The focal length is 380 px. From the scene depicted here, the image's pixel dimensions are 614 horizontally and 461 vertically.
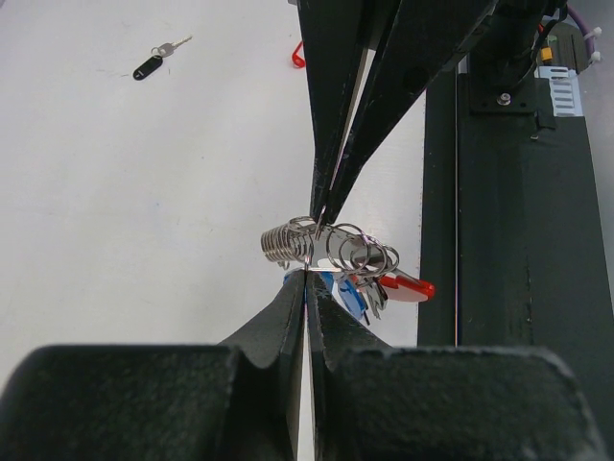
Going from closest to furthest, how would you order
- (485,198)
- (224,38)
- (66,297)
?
(485,198)
(66,297)
(224,38)

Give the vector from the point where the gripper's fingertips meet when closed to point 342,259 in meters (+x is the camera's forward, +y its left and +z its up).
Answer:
(0.022, -0.017, 0.007)

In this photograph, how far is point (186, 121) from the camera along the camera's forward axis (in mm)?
481

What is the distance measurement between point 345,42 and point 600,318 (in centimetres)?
35.2

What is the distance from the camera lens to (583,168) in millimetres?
379

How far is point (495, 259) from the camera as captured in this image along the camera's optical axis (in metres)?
0.361

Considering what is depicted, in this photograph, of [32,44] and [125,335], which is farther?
[32,44]

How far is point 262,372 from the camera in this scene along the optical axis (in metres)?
0.043

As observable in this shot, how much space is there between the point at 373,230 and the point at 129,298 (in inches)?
10.68

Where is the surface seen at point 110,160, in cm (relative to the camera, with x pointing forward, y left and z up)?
(47.5, 25.2, 9.6)

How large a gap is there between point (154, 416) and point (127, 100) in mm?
570

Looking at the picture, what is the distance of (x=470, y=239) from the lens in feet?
1.220

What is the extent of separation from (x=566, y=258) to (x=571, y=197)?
0.216 feet

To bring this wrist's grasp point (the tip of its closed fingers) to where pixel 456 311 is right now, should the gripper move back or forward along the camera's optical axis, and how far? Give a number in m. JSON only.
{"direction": "forward", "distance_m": 0.204}

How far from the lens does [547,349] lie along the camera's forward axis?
32.5cm

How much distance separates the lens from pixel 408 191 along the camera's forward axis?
15.89 inches

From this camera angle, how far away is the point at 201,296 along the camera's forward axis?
39.2 centimetres

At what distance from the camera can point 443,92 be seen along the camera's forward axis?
0.445 metres

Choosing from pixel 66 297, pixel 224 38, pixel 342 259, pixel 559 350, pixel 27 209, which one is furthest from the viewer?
pixel 224 38

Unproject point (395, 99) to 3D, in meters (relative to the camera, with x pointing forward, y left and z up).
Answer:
(0.123, -0.029, 0.045)

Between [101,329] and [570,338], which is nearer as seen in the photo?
[570,338]

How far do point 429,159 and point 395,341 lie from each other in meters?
0.200

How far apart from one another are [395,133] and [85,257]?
383 millimetres

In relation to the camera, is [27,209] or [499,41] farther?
[27,209]

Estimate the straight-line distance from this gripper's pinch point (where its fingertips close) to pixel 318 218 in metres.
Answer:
0.037

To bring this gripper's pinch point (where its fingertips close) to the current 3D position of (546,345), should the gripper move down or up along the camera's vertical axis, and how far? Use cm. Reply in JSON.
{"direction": "down", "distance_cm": 7.8}

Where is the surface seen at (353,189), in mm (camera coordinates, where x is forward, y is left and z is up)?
(413, -49, 51)
